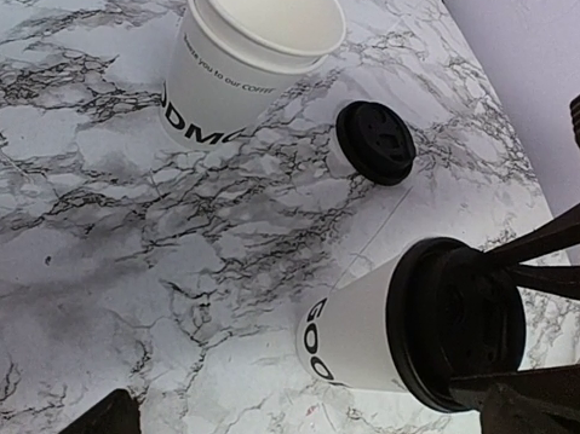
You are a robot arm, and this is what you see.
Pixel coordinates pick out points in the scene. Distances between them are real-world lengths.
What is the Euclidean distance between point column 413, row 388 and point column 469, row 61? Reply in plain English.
A string stretched from point column 413, row 388 to point column 469, row 61 would measure 0.602 m.

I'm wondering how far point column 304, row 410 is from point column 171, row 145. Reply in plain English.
From point column 171, row 145 to point column 304, row 410 it is 0.202 m.

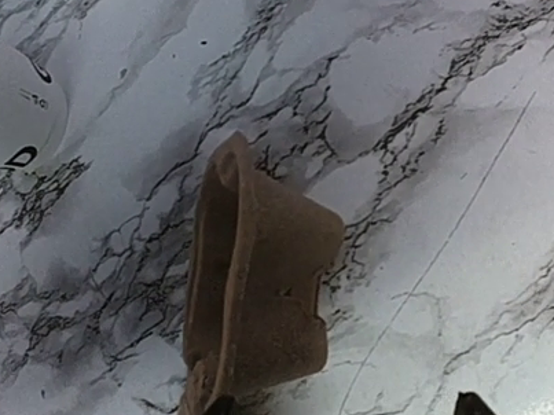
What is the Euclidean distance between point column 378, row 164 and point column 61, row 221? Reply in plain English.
A string stretched from point column 378, row 164 to point column 61, row 221 would measure 0.183 m.

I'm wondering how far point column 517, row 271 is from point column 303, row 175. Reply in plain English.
From point column 303, row 175 to point column 517, row 271 it is 0.111 m.

